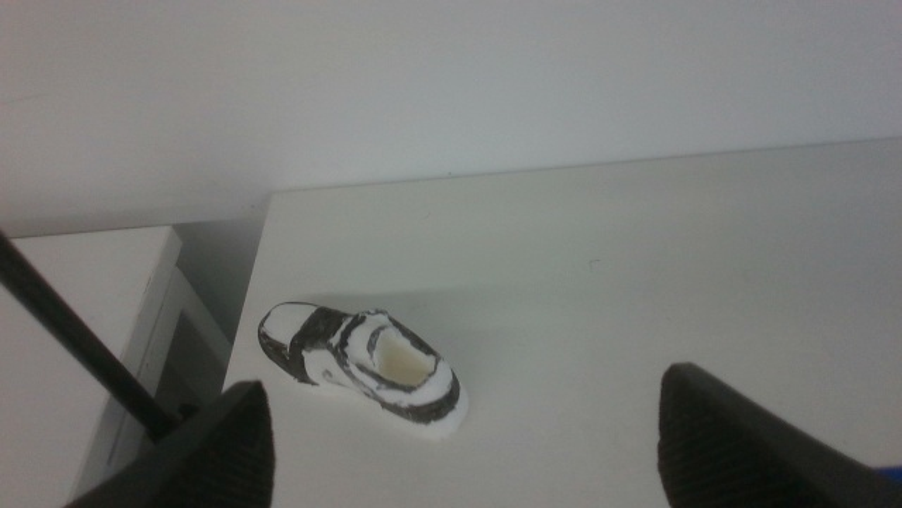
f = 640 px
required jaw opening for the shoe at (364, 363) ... 5.6 cm.
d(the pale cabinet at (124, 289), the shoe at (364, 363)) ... 29.0 cm.
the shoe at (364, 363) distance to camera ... 39.1 cm.
